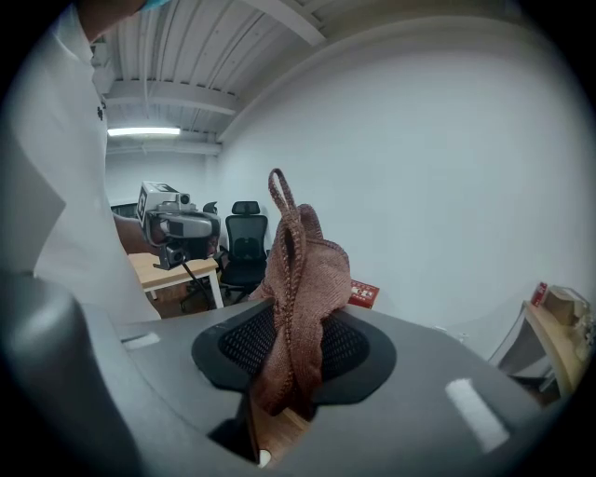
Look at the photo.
Can you tell how far pixel (198, 163) is from the camera? Use inches. A rough figure will do. Just the number.
99

How far off is pixel (372, 133) from whoever took this picture? Use inches. A rough figure will do. Just the number.
28

Depth check: which is nearer the camera, pixel (363, 238) or pixel (222, 156)?
pixel (363, 238)

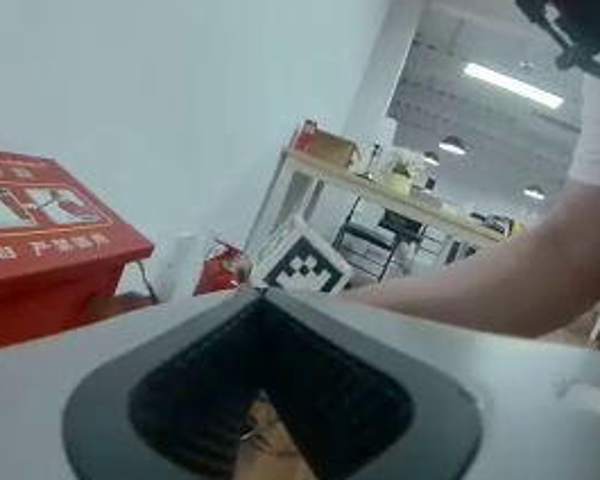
Can you tell how far pixel (109, 234) is from the camera? Use inches. A rough figure will do. Just the number.
12

How far off is pixel (365, 91) from whoever took this picture? Use inches. A rough figure will do. Just the number.
82

Depth check: which is nearer the camera, pixel (19, 109) or pixel (60, 148)?
pixel (19, 109)

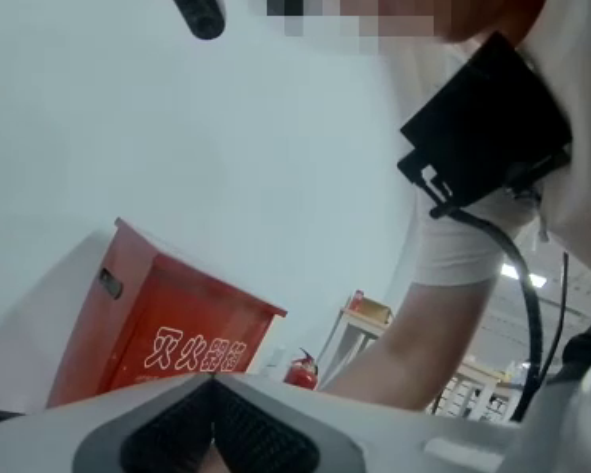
Can you tell how far pixel (213, 70) is from the camera? Use inches. A rough figure will do. Just the number.
18

How far off is pixel (251, 38) from whoever took this picture? Use inches. A rough figure will do. Just the number.
21

Depth check: which is nearer the camera, pixel (288, 151) or pixel (78, 262)?
pixel (78, 262)

